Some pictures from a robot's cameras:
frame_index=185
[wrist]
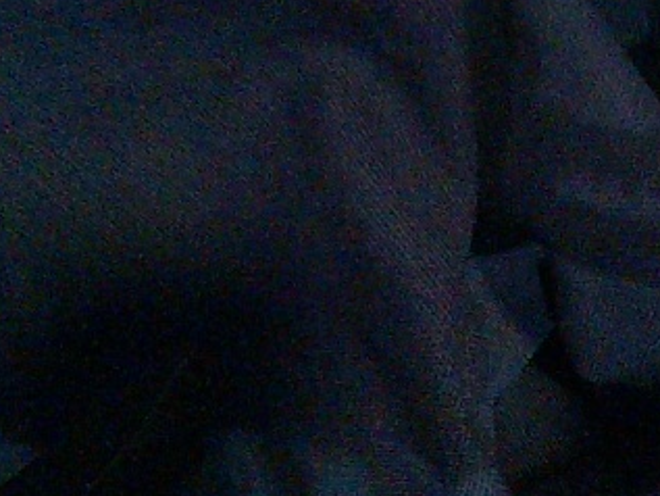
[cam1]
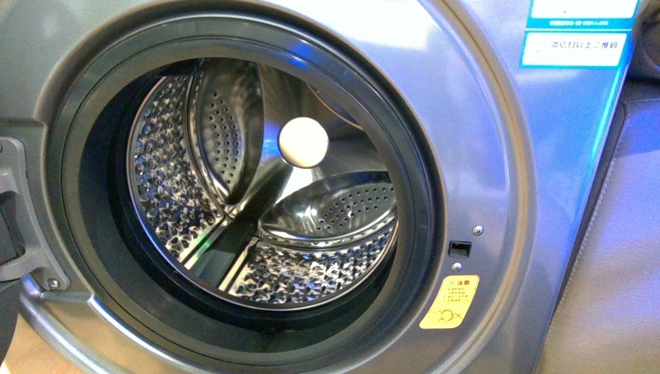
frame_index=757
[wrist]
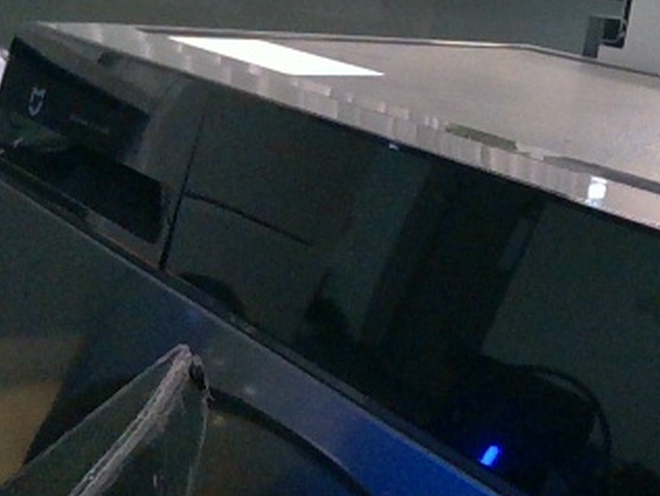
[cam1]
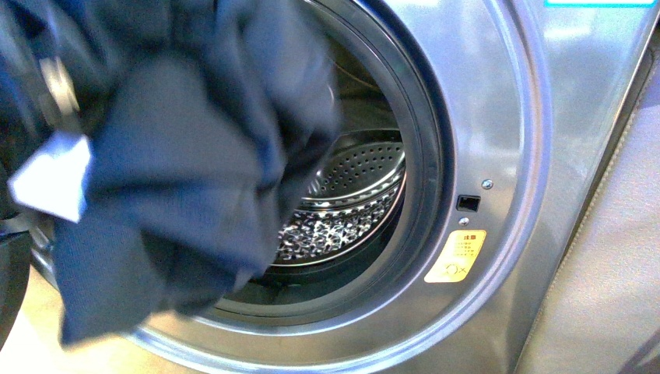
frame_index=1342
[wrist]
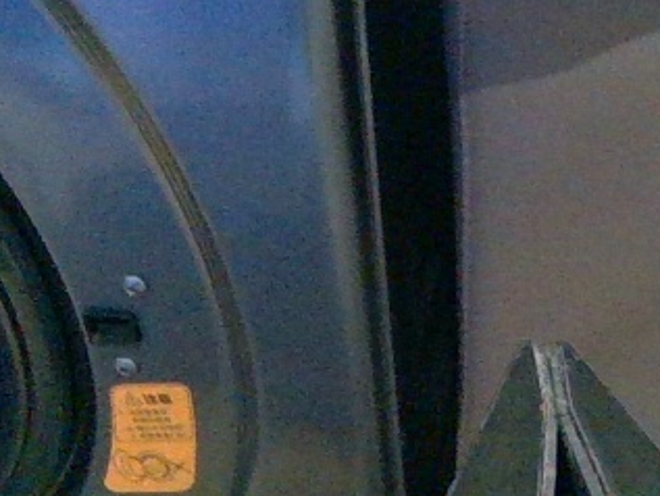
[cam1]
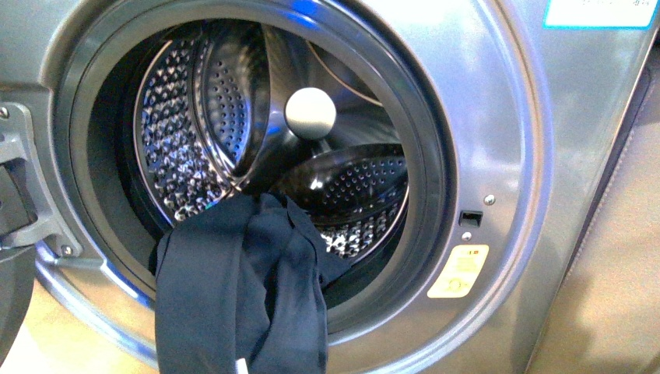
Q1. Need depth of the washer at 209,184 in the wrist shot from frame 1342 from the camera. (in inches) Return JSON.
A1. {"answer_in": 10.1}

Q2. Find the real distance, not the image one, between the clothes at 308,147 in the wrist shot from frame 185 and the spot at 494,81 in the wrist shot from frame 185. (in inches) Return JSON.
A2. {"answer_in": 1.3}

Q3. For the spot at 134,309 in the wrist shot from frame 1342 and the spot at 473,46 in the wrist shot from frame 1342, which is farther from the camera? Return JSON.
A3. {"answer": "spot at 134,309 in the wrist shot from frame 1342"}

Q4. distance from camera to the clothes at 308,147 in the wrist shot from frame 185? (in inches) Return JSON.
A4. {"answer_in": 4.6}

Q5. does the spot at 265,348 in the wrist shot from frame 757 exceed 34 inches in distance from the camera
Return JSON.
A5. {"answer": false}

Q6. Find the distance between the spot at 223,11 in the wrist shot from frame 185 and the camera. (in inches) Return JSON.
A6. {"answer_in": 4.6}

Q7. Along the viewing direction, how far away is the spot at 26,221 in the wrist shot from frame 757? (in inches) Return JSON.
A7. {"answer_in": 20.0}

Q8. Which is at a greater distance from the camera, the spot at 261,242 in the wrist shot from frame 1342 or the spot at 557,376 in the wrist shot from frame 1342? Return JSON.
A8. {"answer": "spot at 261,242 in the wrist shot from frame 1342"}

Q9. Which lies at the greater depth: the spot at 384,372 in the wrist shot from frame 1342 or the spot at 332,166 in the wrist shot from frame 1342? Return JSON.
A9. {"answer": "spot at 384,372 in the wrist shot from frame 1342"}

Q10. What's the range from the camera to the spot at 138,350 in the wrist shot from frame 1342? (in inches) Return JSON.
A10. {"answer_in": 12.2}

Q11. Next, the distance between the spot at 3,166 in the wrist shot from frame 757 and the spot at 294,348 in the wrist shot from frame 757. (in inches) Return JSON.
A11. {"answer_in": 10.1}

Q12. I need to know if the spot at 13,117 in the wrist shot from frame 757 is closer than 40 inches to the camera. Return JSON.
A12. {"answer": true}

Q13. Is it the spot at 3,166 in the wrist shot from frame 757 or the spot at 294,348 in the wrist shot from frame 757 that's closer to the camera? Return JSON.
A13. {"answer": "spot at 294,348 in the wrist shot from frame 757"}

